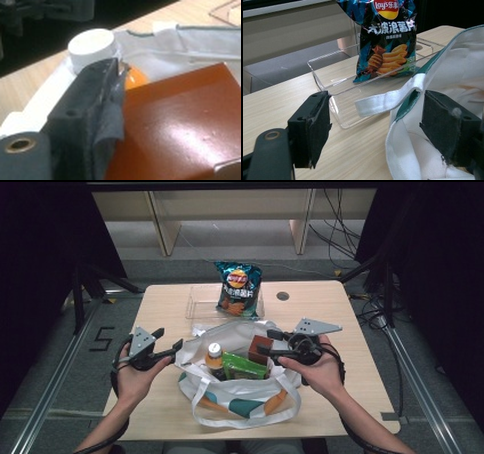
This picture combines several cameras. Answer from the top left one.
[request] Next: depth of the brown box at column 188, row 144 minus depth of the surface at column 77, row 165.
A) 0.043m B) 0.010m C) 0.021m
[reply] A
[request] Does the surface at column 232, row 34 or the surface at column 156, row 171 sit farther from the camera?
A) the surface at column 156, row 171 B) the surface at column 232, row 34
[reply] B
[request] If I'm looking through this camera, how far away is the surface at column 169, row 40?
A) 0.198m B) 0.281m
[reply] B
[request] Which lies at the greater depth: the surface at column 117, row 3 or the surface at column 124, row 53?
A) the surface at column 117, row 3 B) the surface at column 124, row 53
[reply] A
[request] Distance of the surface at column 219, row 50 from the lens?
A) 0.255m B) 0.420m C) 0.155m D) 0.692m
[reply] A
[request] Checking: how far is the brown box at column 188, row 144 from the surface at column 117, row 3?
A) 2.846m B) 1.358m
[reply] B
